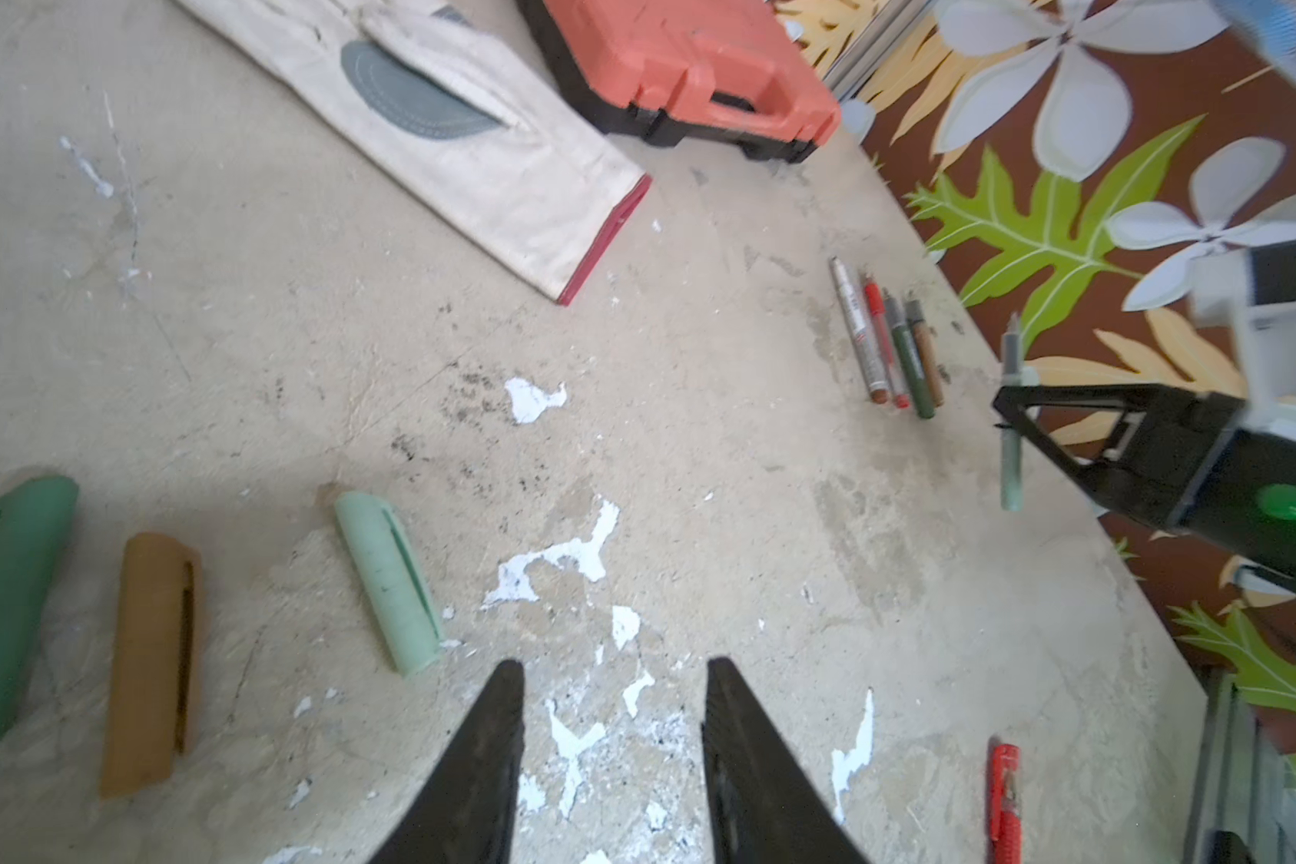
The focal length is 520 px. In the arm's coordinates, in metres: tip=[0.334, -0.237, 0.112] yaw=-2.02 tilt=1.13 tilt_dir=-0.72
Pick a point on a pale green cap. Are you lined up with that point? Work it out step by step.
Pale green cap: pixel (389, 580)
Spot straight below the gripper: (466, 723)
Offset right in the image ≈ -0.034 m
Offset up in the image ≈ 0.034 m
Image right, in the arm's axes = (cos(yaw), sin(yaw)) = (cos(-2.02), sin(-2.02)) = (-0.434, -0.901)
Image up, in the arm's axes = (-sin(yaw), cos(yaw)) = (0.901, -0.434)
Move = offset right × image right + offset up × image up = -0.034 × (-0.434, -0.901) + 0.034 × (0.901, -0.434) = (0.045, 0.016) m
Goal = tip + move = (0.334, -0.237) + (0.045, 0.016) = (0.379, -0.221) m
Length of the move = √(0.045² + 0.016²) = 0.048 m
Lined up (within 0.02 m)? 0.048 ≥ 0.02, so no
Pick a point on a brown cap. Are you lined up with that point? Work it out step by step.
Brown cap: pixel (152, 661)
Spot straight below the gripper: (466, 723)
Offset right in the image ≈ -0.084 m
Offset up in the image ≈ 0.009 m
Image right, in the arm's axes = (cos(yaw), sin(yaw)) = (cos(-2.02), sin(-2.02)) = (-0.434, -0.901)
Image up, in the arm's axes = (-sin(yaw), cos(yaw)) = (0.901, -0.434)
Move = offset right × image right + offset up × image up = -0.084 × (-0.434, -0.901) + 0.009 × (0.901, -0.434) = (0.045, 0.072) m
Goal = tip + move = (0.334, -0.237) + (0.045, 0.072) = (0.379, -0.165) m
Length of the move = √(0.045² + 0.072²) = 0.085 m
Lined up (within 0.02 m)? 0.085 ≥ 0.02, so no
